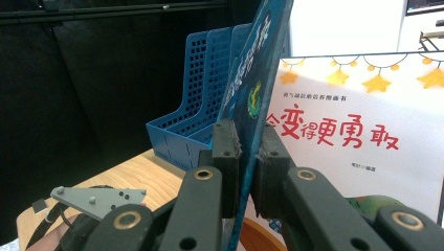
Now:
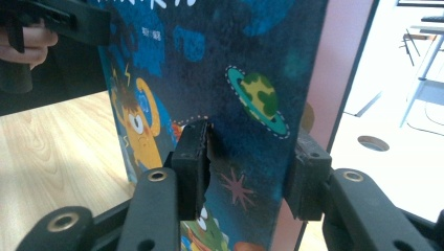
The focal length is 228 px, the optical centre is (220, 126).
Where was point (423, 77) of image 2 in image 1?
out of view
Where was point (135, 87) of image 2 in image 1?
hidden
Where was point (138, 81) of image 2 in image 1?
hidden
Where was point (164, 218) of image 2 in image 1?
on the gripper
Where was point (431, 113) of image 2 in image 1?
out of view
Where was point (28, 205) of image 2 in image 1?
out of view
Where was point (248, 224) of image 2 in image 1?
out of view
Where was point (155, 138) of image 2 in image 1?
hidden
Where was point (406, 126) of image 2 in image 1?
out of view
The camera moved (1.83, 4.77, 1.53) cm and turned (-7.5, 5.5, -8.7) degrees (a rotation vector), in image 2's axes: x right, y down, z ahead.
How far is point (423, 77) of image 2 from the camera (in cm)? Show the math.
Same point in image 1: out of view, so can't triangulate
Estimated depth ~ 138.0 cm
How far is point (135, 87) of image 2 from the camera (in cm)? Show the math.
Same point in image 1: hidden, so can't triangulate
Estimated depth ~ 18.4 cm
